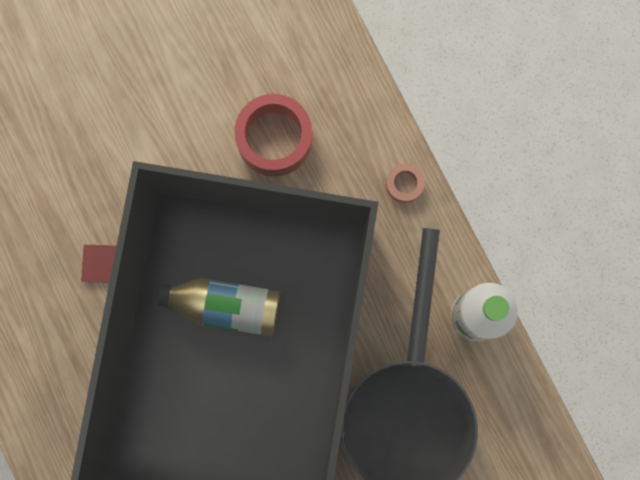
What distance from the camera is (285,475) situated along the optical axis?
4.511ft

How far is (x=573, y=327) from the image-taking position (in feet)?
7.681

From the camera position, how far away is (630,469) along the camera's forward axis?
2.301 meters

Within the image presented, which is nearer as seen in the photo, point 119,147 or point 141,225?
point 141,225

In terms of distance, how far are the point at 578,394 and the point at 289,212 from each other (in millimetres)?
1170

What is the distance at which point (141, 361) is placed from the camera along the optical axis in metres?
1.393

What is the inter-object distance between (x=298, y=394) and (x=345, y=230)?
229 mm

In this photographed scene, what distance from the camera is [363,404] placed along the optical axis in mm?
1386

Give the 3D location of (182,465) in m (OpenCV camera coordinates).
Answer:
(-0.181, 0.297, 1.376)

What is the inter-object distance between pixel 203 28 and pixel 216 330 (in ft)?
1.379

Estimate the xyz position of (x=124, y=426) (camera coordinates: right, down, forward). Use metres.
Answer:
(-0.258, 0.247, 1.382)

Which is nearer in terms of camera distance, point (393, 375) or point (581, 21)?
point (393, 375)

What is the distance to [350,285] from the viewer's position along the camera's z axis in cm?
140.8

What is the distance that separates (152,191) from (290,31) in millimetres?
300

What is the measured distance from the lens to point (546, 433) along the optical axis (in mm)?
1386

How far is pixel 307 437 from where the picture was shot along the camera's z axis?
1.381 metres

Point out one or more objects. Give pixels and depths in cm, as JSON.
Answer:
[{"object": "tile", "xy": [97, 263], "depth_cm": 140.3}, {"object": "bottle", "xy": [224, 305], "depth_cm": 134.3}]

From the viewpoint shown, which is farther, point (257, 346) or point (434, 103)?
point (434, 103)
